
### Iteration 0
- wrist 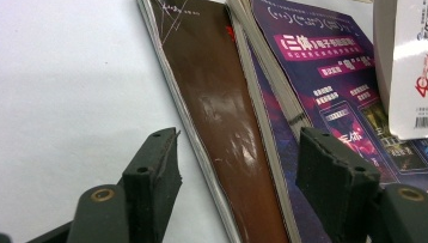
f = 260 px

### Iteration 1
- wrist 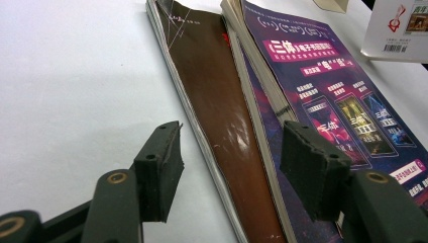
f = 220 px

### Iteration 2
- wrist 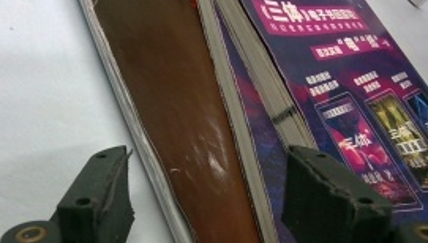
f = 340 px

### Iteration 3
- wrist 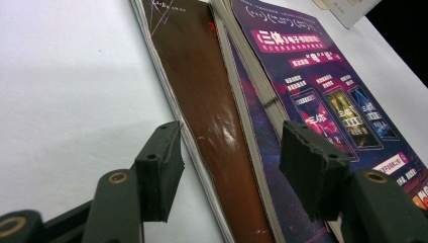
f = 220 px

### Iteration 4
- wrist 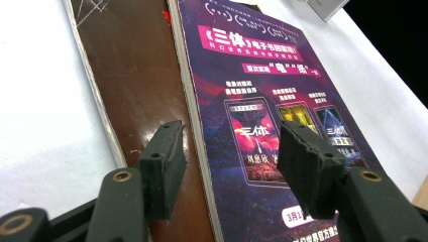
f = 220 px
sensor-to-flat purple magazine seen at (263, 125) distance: 154 mm.
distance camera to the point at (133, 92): 126 mm.
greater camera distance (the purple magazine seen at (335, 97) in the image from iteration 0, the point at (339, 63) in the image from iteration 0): The point at (339, 63) in the image from iteration 0.
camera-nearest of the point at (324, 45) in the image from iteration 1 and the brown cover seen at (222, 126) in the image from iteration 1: The brown cover seen at (222, 126) in the image from iteration 1.
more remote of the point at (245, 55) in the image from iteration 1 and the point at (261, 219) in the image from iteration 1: The point at (245, 55) in the image from iteration 1.
